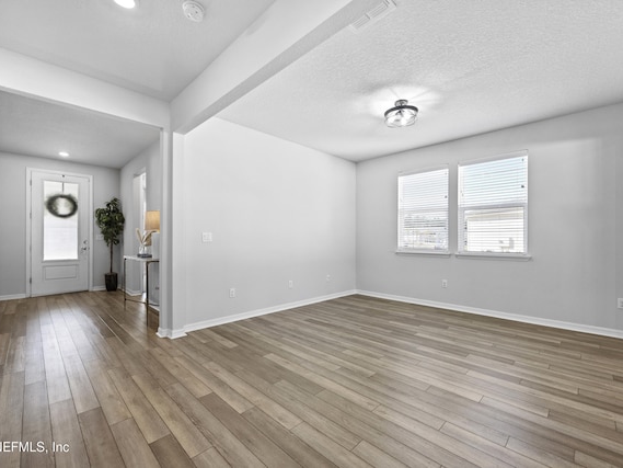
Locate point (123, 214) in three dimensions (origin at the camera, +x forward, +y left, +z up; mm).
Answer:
(6268, 4101, 426)

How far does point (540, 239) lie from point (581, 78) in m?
1.96

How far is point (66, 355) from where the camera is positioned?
2.77m

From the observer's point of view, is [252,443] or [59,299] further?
[59,299]

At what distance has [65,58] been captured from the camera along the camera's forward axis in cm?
255

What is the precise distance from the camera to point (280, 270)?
4655 millimetres

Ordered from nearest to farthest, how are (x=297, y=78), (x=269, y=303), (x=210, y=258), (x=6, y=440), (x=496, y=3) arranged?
(x=6, y=440)
(x=496, y=3)
(x=297, y=78)
(x=210, y=258)
(x=269, y=303)

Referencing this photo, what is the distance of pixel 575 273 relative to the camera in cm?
384

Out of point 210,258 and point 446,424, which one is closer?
point 446,424

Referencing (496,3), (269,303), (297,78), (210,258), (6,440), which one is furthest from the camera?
(269,303)

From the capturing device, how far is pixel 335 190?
5.65m

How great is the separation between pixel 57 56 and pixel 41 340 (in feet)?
9.54

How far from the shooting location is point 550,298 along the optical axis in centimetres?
398

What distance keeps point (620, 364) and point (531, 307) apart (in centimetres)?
133

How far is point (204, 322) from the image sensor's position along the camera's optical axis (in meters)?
3.69

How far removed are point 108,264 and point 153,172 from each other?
2.96 metres

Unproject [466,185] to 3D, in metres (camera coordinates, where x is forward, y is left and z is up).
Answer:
(4.71, -2.40, 0.75)

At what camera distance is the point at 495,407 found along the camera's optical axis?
2065 mm

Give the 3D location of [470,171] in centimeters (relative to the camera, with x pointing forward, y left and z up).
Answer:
(468, -243, 96)

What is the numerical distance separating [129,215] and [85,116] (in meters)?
2.56

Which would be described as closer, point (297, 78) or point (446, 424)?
point (446, 424)

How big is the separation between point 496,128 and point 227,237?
410cm

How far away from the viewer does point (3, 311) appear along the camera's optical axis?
4309 millimetres
